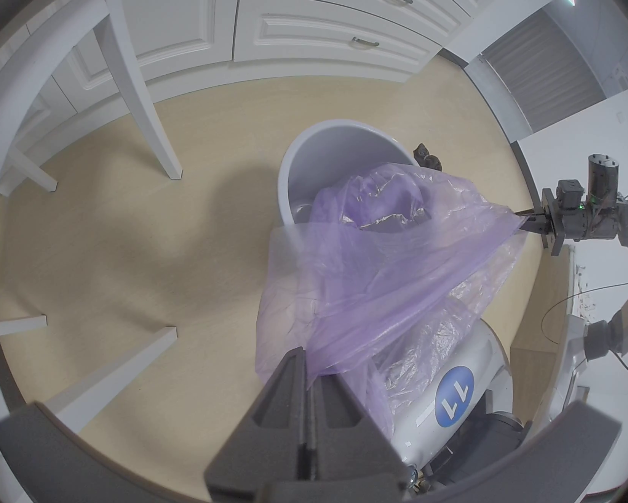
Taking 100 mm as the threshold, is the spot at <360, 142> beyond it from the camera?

Yep.

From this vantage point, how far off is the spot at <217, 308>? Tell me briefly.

356 mm from the camera.

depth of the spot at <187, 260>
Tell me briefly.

Depth: 348 mm.

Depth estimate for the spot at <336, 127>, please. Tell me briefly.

The depth is 225 mm.

